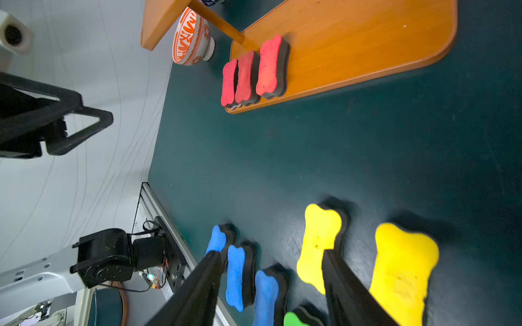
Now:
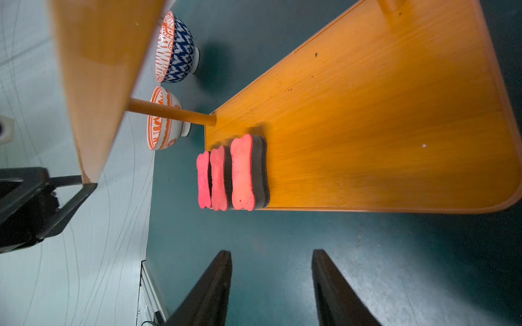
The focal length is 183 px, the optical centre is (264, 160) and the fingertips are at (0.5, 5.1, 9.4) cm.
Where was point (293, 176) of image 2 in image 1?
[309, 67]
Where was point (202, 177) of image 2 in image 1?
[228, 80]
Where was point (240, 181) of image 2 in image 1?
[266, 72]
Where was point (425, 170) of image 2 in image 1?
[401, 43]
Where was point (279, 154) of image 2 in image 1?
[300, 53]
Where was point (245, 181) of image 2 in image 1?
[271, 71]
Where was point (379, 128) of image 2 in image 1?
[377, 20]
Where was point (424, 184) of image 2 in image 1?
[399, 51]
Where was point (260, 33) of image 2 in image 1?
out of view
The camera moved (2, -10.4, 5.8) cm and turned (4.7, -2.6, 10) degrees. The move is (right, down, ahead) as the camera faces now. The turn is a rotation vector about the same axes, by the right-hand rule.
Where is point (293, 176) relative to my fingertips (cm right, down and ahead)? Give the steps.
Match in image 1: (309, 67)
Lens distortion: small, but non-square pixels can throw off triangulation
Depth ≈ 16.1 cm
Right of the camera = (x − centre x) × depth ÷ focal length = (293 − 264) × 16.1 ÷ 183 = 2.6 cm
Down from the camera = (y − centre y) × depth ÷ focal length = (176 − 160) × 16.1 ÷ 183 = 1.4 cm
Offset = (right, down, depth) − fingertips = (2.6, 1.4, 16.1) − (0.5, 5.1, 9.4) = (2.1, -3.7, 6.7) cm
Between the fingers? no
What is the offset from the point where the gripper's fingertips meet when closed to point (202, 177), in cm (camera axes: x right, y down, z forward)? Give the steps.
Match in image 1: (228, 80)
Lens distortion: small, but non-square pixels can throw off triangulation
Depth ≈ 24.1 cm
Right of the camera ≈ -8.1 cm
Down from the camera ≈ 2.1 cm
Offset = (right, down, depth) − fingertips = (-8.1, 2.1, 24.1) − (0.5, 5.1, 9.4) = (-8.6, -3.0, 14.7) cm
Between the fingers? no
